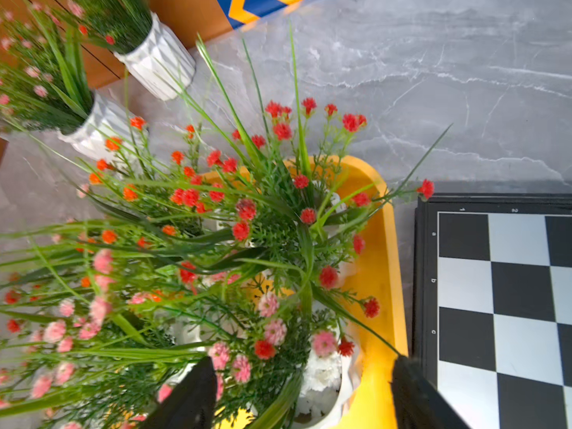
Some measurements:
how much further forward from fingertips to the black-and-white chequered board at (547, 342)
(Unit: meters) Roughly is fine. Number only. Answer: 0.06
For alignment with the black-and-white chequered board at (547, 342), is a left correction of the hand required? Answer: No.
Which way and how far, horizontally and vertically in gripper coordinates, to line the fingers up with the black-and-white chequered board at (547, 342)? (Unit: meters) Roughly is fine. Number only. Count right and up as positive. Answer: (0.16, -0.06)
